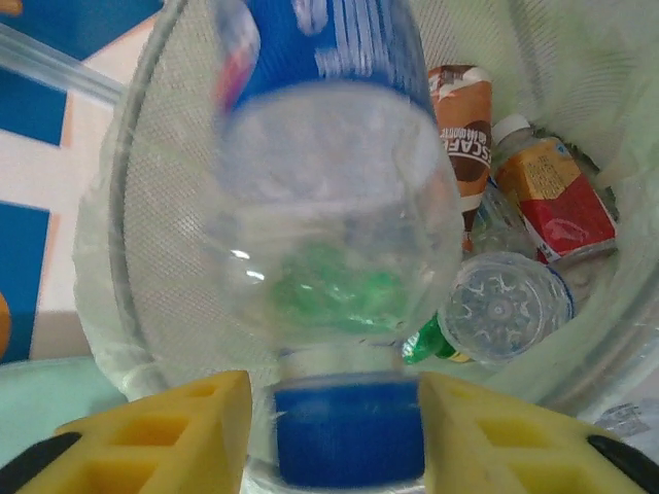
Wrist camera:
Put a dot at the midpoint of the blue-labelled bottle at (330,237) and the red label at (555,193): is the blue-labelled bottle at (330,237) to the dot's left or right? left
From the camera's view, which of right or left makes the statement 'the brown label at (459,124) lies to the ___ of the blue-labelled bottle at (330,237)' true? right
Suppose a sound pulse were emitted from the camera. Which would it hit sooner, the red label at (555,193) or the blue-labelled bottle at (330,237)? the blue-labelled bottle
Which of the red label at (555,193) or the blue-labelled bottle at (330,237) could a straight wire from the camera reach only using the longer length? the red label
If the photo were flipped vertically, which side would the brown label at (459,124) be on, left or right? right
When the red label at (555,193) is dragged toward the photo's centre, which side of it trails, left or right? right
